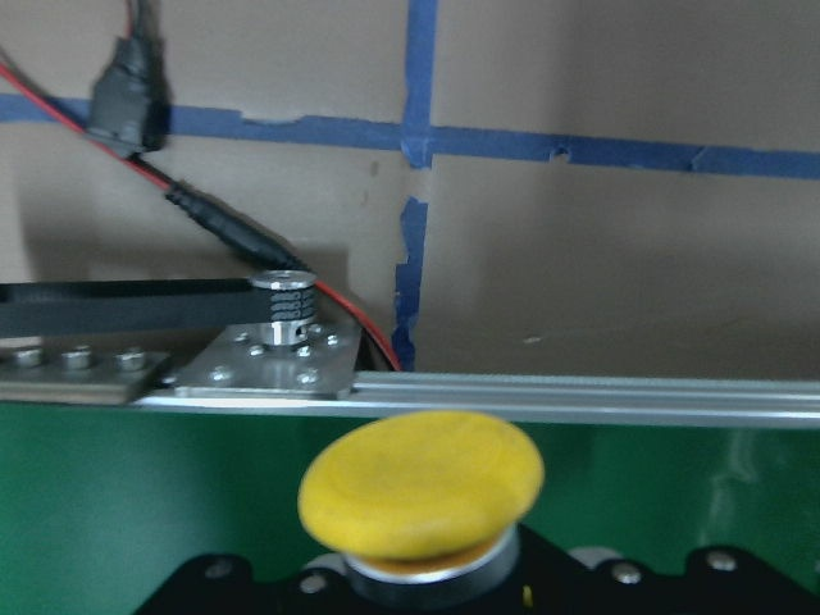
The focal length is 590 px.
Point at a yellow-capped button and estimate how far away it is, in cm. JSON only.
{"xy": [419, 486], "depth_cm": 11.8}
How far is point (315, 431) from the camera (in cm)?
16.2
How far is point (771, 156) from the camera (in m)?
0.22
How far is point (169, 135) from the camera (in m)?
0.21
